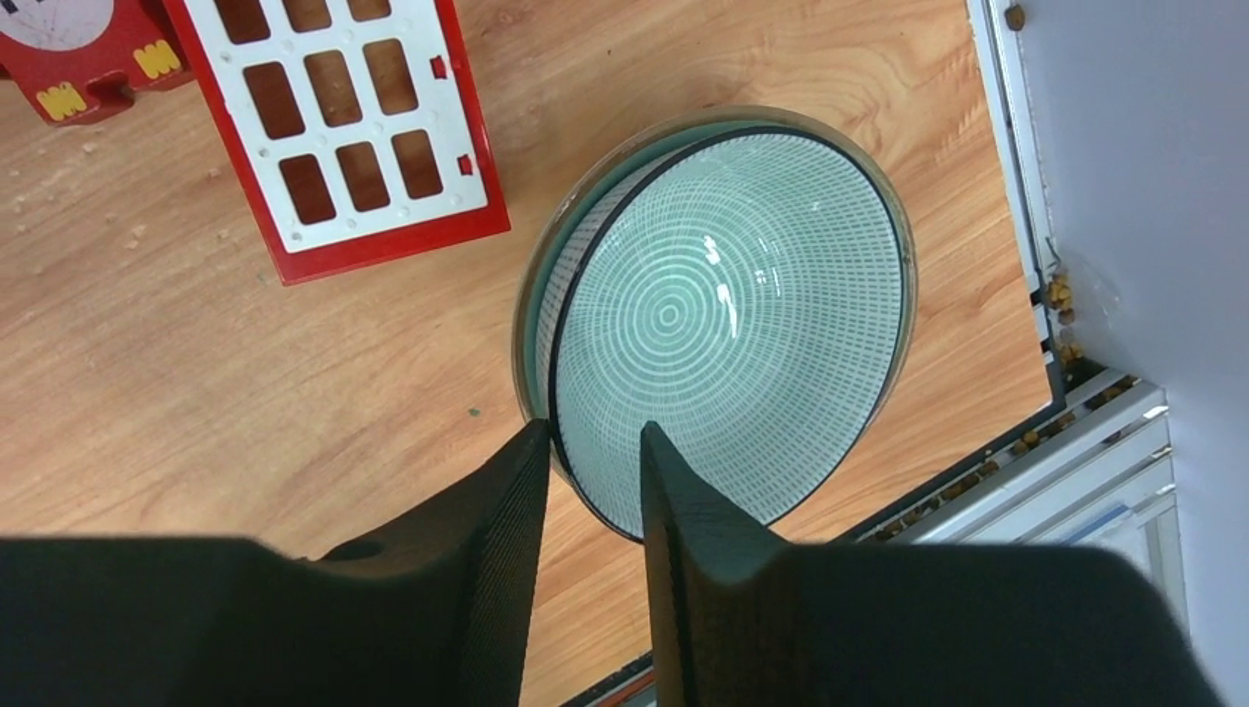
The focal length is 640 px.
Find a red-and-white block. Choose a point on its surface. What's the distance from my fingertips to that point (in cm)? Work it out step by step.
Where the fingertips would meet: at (593, 433), depth ≈ 14.9 cm
Red-and-white block: at (354, 133), depth ≈ 16.0 cm
Forward = object depth - fingertip depth = 16.0 - 14.9 = 1.1 cm
Right of the fingertips ≈ -6.1 cm
Down from the fingertips ≈ -7.4 cm
Straight-line distance = √(forward² + right² + down²) = √(1.1² + (-6.1)² + (-7.4)²) = 9.7 cm
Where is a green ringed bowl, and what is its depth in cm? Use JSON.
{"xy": [737, 310], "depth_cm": 17.3}
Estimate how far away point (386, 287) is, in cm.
20.8
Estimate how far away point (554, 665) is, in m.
0.284
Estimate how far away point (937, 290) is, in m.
0.263
